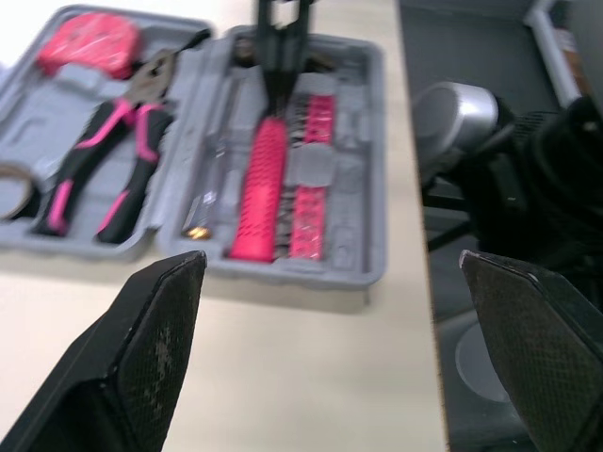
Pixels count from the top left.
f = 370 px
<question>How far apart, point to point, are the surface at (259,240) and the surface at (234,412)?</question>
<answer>8.2 cm</answer>
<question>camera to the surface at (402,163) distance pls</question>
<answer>25.0 cm</answer>
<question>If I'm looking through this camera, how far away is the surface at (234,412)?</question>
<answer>16.9 cm</answer>
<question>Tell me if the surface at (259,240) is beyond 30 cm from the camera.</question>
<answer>no</answer>
